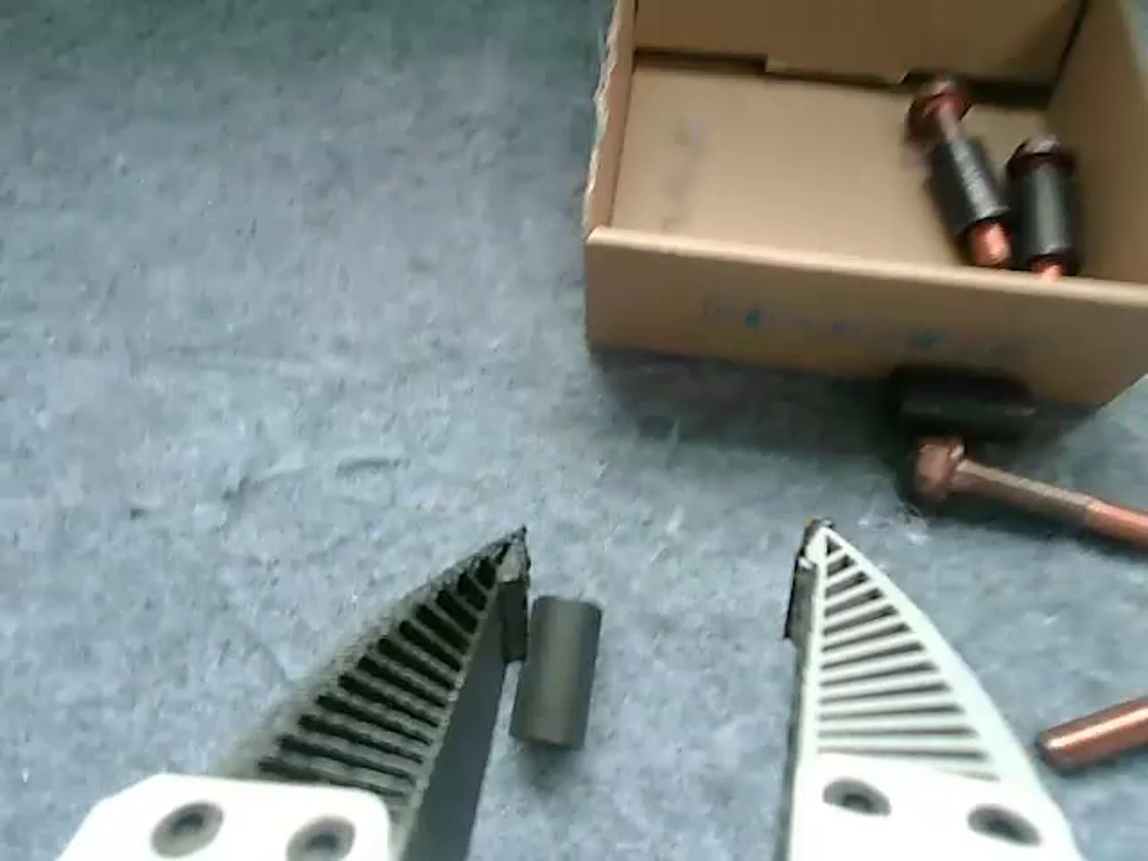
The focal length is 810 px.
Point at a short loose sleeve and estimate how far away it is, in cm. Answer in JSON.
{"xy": [558, 669], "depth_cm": 18.8}
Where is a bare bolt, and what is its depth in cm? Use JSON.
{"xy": [1023, 494], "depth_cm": 21.0}
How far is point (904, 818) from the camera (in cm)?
7.2
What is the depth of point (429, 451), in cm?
23.1
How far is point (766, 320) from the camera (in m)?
0.22
